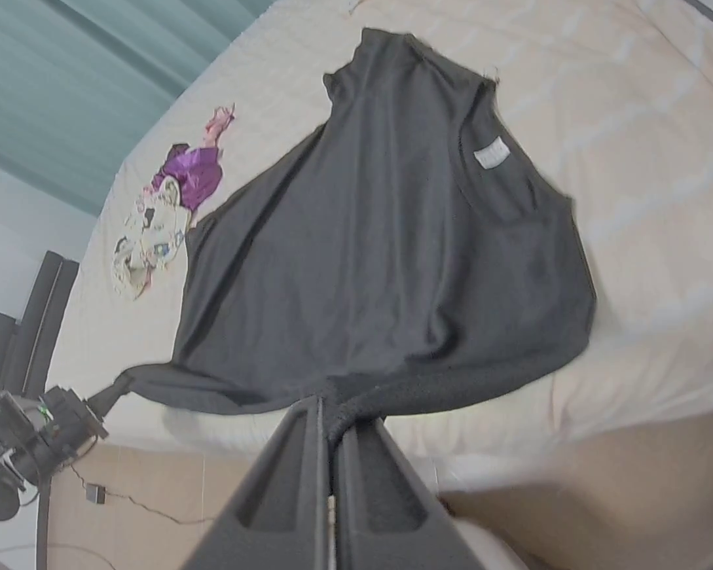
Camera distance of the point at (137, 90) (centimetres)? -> 147.2
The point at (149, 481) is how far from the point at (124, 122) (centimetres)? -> 197.4
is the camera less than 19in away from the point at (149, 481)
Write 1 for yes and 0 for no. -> 0
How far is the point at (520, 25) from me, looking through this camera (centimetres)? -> 31.3
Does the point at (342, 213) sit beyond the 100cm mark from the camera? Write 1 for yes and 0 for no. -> 0
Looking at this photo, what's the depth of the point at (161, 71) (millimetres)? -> 1436
